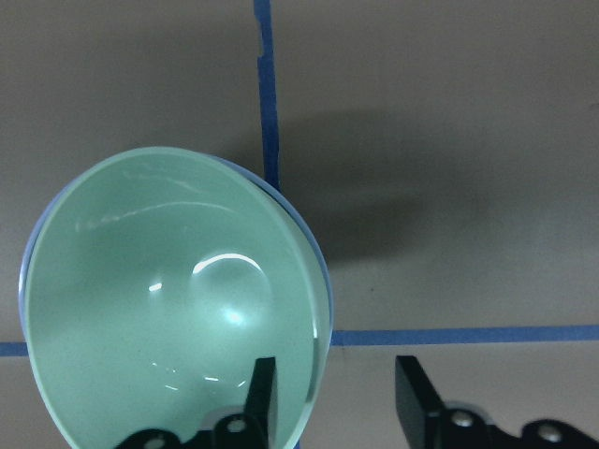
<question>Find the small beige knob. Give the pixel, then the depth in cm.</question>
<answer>I can't spot any small beige knob.</answer>
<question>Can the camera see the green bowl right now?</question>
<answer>Yes.</answer>
